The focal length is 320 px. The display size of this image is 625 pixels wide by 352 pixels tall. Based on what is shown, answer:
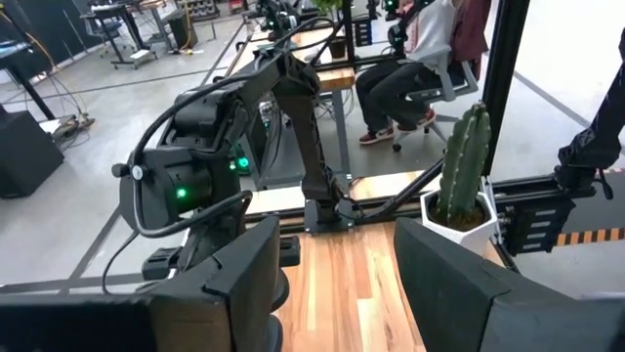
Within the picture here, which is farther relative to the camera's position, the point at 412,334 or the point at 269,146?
the point at 269,146

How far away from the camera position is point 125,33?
6000 millimetres

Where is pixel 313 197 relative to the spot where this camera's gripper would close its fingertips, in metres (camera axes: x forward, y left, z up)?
(0.644, 0.012, -0.024)

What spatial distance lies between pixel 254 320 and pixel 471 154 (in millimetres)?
523

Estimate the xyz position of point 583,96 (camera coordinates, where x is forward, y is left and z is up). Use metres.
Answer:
(2.924, -2.514, 0.771)

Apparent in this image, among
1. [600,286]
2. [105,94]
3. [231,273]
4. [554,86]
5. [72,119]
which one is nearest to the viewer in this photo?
[231,273]

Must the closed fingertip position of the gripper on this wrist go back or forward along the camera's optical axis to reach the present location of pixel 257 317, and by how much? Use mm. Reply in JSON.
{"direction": "back", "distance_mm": 33}

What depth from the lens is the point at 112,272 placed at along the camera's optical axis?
2.08 metres

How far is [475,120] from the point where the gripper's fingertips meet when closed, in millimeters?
457

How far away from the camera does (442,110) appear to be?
2834mm

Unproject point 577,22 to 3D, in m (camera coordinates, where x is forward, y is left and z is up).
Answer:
(4.348, -3.652, 2.176)

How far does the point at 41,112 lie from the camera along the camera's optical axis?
4.21m

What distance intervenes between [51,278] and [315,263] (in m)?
2.29

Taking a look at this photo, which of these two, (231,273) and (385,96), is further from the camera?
(385,96)

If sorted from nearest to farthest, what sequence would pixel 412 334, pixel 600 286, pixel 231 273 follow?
pixel 231 273, pixel 412 334, pixel 600 286

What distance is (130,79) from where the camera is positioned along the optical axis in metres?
5.39

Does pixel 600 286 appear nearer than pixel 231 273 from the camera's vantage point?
No

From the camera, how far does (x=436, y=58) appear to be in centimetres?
198.6

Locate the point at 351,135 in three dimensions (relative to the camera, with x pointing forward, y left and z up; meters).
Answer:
(2.942, -0.338, 0.403)

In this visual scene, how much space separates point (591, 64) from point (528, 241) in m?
3.80

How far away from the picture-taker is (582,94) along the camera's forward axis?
2.96 metres

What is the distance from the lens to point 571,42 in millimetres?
3889

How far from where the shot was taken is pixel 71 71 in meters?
5.68

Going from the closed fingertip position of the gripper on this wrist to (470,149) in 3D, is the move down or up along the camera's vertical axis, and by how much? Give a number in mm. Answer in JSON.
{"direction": "up", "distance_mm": 67}

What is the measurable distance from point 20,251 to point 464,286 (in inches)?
129.53

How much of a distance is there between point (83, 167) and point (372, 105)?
3029 millimetres

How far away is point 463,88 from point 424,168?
0.62m
